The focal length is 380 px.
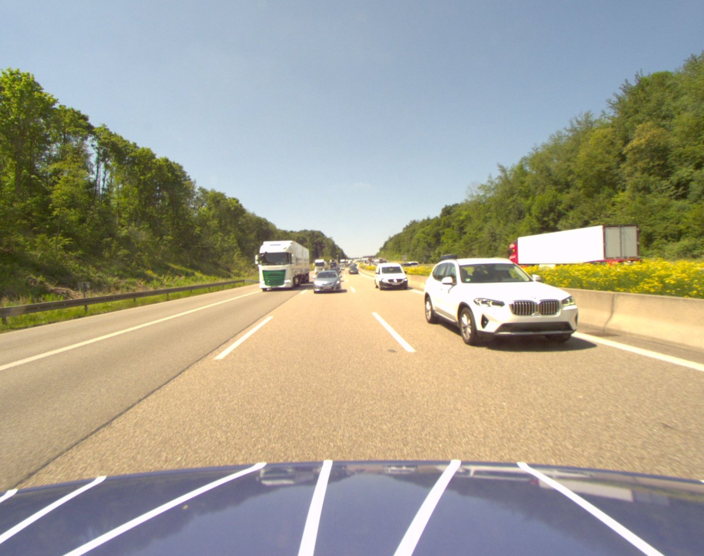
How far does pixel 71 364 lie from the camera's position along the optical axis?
23.1 feet

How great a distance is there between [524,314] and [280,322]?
699 cm

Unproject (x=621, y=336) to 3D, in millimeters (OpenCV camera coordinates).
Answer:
(5314, 1155, 7940)

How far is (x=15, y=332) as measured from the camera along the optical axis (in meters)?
11.5

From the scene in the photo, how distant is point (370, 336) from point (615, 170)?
6777 cm

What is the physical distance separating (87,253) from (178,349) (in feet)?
163

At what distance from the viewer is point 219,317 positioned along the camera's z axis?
45.1ft

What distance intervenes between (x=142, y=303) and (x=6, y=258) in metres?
25.4

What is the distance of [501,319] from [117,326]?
11725 mm

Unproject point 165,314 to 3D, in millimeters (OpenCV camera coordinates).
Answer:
(-7989, 1521, 15517)

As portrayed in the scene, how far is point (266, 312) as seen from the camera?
48.9ft

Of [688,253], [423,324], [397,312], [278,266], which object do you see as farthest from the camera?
[688,253]

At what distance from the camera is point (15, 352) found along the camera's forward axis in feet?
27.3

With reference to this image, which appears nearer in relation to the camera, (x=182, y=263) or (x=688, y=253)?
(x=688, y=253)

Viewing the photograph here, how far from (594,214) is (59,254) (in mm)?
66715

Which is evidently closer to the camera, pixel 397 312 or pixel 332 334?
pixel 332 334

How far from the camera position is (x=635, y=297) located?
8.90 meters

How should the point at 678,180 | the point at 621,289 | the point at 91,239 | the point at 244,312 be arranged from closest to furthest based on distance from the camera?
the point at 621,289, the point at 244,312, the point at 678,180, the point at 91,239

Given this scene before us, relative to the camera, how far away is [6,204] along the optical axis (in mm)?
40732

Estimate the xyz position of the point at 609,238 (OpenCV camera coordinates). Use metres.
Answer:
(19.05, -2.99, 29.67)

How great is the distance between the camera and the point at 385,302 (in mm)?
17146

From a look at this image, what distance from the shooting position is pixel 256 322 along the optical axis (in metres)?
12.1

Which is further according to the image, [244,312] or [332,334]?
[244,312]
